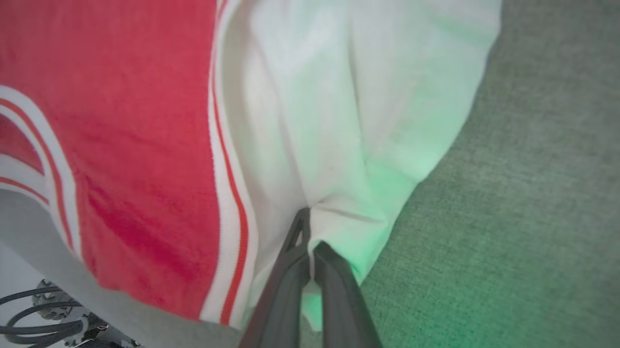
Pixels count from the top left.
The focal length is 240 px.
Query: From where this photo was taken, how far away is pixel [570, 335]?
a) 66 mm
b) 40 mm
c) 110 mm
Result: a) 66 mm
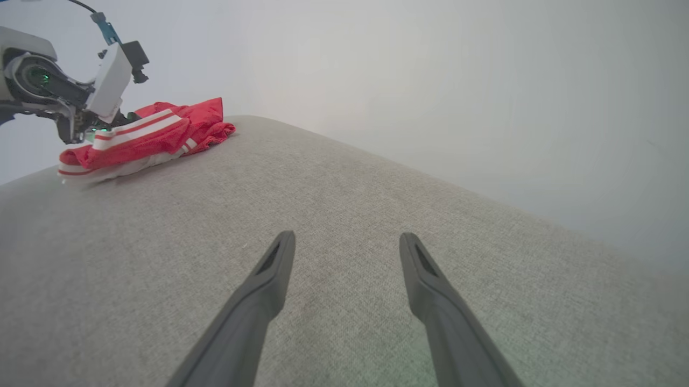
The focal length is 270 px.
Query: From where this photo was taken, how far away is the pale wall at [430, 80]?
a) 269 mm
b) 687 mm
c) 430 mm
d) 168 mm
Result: c) 430 mm
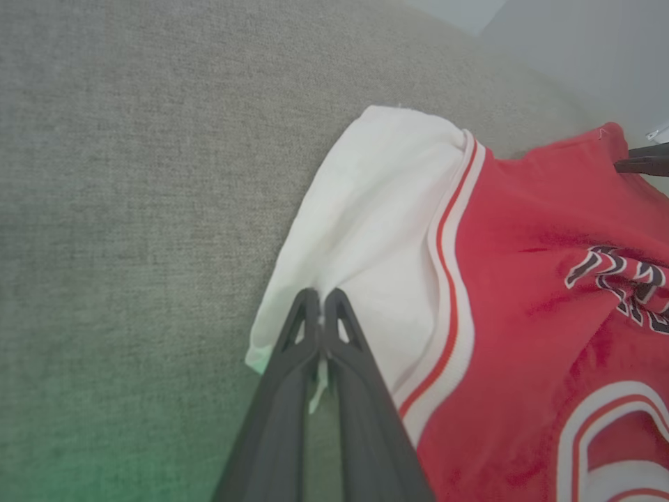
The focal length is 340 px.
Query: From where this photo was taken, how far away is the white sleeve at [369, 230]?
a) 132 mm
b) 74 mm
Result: a) 132 mm
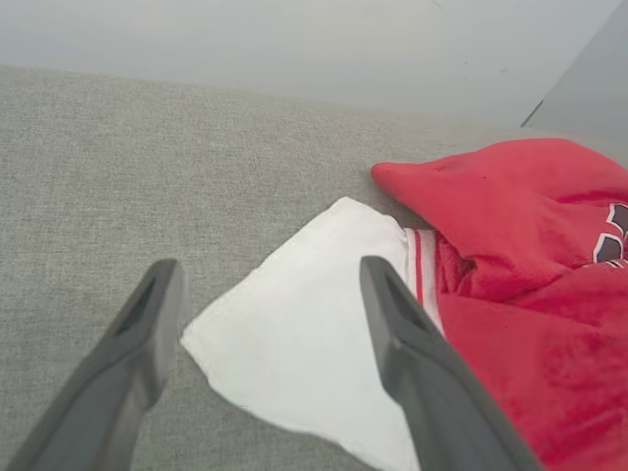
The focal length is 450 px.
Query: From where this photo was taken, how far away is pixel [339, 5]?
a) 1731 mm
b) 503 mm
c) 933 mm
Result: b) 503 mm
